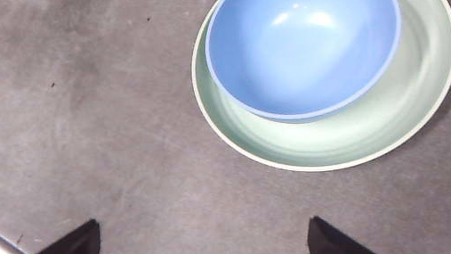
To avoid the bowl at pixel <303, 33>, the gripper should sidestep left.
To place the plate at pixel <410, 101> at the bowl at pixel <303, 33>, the robot would have to move it horizontally to the left in the image.
Toward the bowl at pixel <303, 33>, the plate at pixel <410, 101> must move in the image in this vertical direction: up.
